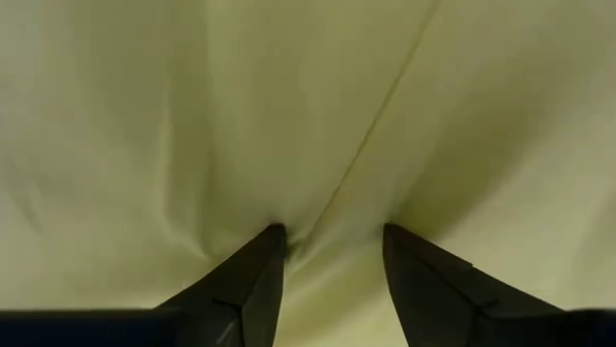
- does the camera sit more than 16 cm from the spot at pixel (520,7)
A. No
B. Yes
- A
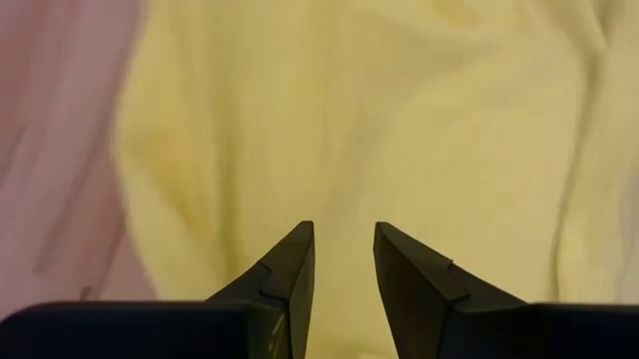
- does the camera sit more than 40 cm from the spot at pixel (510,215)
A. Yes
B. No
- B
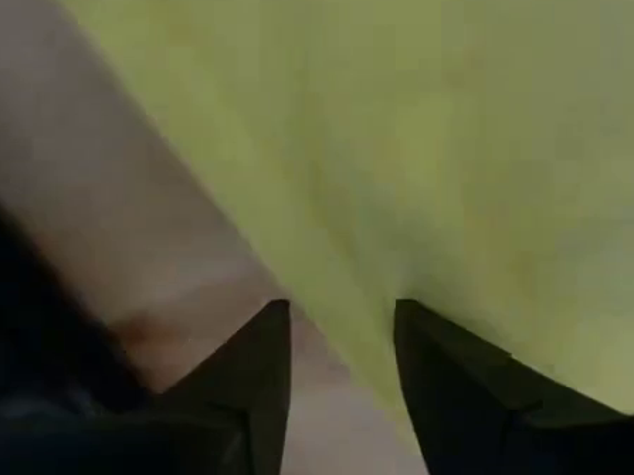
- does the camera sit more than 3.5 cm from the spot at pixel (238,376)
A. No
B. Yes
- B
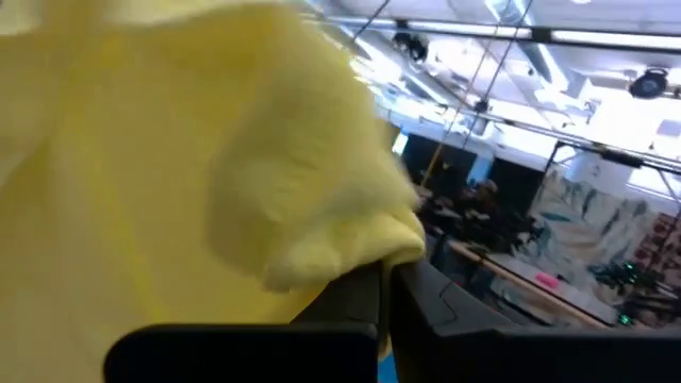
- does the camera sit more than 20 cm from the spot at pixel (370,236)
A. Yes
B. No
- B
